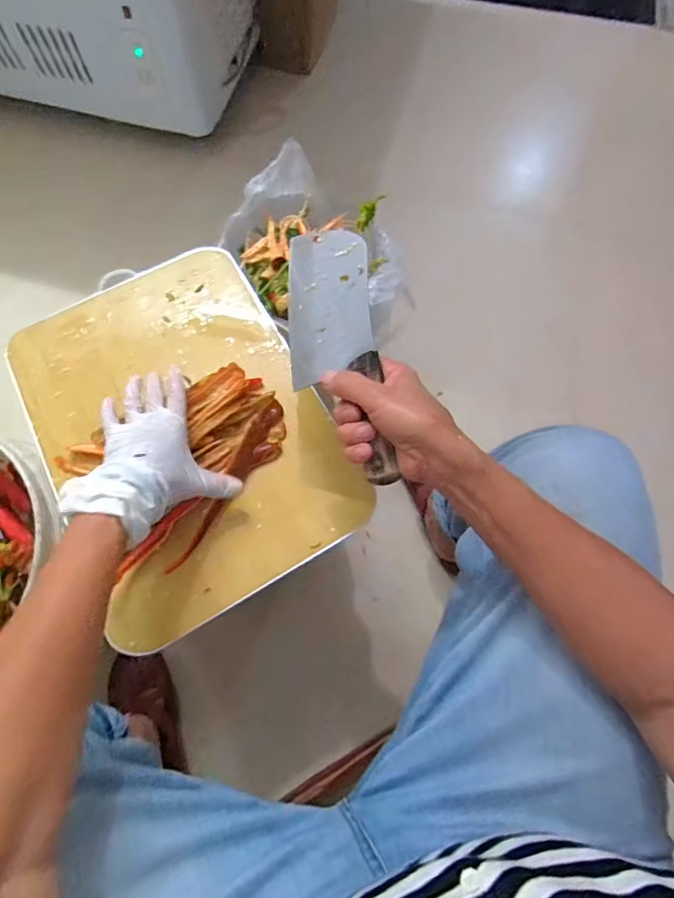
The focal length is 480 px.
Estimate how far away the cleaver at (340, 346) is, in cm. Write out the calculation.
Opposite edges: (338, 228), (375, 484)
Real size ≈ 22.8 cm
Size in the image = √((375 − 338)² + (484 − 228)²) = 259 px
Depth = focal length × real size / size in the image = 480 × 22.8 / 259 = 42.3 cm
